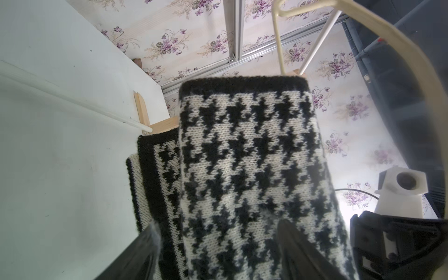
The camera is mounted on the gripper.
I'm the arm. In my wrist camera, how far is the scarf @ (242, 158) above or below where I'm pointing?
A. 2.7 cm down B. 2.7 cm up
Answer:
B
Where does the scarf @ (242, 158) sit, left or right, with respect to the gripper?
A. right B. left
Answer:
A
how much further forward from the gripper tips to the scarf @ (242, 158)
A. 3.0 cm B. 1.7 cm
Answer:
A
